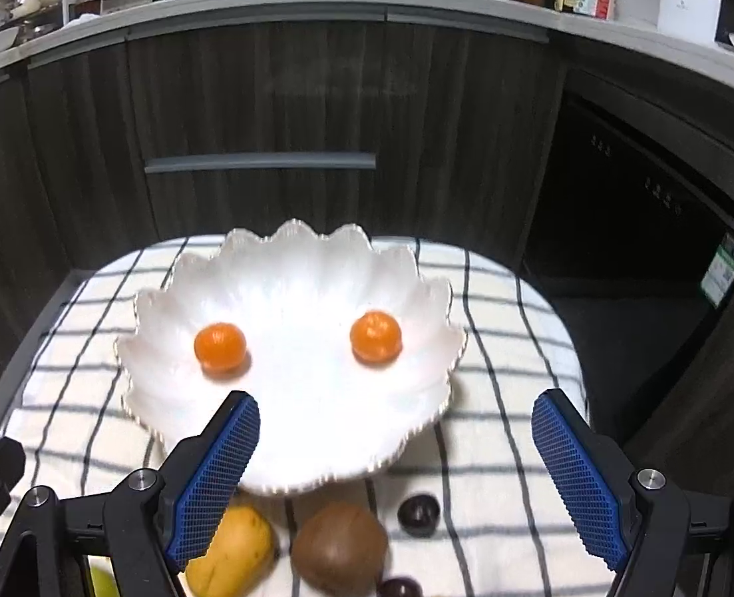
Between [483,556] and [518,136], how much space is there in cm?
87.4

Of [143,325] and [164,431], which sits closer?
[164,431]

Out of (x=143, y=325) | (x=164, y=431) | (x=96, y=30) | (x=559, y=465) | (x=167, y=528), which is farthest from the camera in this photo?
(x=96, y=30)

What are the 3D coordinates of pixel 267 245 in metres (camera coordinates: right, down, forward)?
(-0.104, -0.055, 0.421)

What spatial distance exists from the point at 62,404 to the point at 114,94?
80.2 cm

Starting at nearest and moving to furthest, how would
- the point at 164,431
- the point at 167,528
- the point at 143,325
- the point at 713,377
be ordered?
the point at 167,528, the point at 164,431, the point at 143,325, the point at 713,377

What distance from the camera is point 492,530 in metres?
0.25

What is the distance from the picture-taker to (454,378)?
0.37 meters

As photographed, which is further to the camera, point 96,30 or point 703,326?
point 96,30

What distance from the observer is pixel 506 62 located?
743 mm

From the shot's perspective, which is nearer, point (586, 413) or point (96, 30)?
point (586, 413)

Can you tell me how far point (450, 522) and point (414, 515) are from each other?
0.112ft

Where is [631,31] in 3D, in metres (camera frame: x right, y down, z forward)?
(0.400, -0.408, 0.431)

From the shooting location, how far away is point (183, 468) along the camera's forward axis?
0.08 metres

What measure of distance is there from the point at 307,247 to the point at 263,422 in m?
0.19

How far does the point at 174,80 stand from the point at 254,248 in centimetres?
64.2

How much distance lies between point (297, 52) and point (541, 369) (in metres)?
0.76

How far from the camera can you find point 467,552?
0.24 meters

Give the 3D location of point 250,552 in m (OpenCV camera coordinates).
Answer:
(-0.075, 0.158, 0.213)

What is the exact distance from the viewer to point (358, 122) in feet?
2.79

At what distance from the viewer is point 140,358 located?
0.999 ft

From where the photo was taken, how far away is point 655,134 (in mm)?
465

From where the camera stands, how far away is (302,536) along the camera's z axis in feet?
0.72
